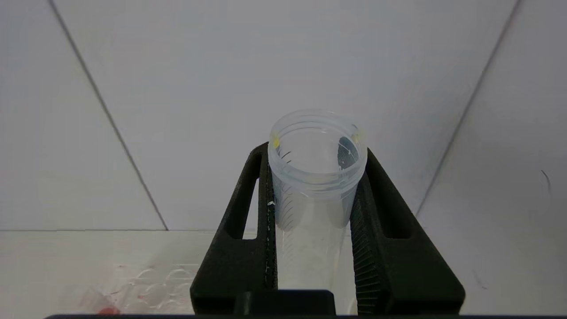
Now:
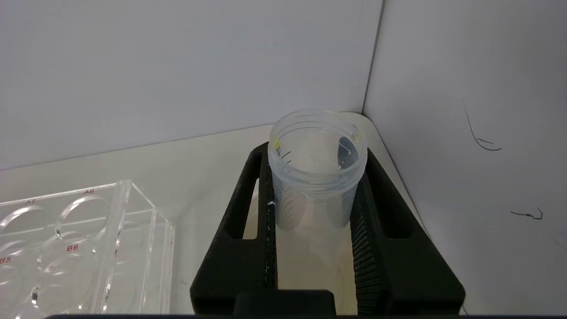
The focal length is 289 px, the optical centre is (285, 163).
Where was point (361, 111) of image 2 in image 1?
hidden
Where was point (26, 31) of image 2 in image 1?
hidden
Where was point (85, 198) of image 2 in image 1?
hidden
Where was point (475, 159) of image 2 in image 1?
[479, 290]
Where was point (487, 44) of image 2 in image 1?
[486, 241]
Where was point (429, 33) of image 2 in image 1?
[459, 217]
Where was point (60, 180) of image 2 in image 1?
hidden
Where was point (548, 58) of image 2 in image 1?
[507, 261]
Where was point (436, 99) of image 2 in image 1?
[461, 251]
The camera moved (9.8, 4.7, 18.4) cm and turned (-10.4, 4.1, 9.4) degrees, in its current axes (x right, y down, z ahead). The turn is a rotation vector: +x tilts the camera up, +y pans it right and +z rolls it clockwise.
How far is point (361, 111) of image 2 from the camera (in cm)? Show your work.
Match in image 1: hidden, so can't triangulate
Depth by eye ≈ 30.9 cm
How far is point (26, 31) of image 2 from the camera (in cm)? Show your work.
Match in image 1: hidden, so can't triangulate
Depth by eye ≈ 19.3 cm
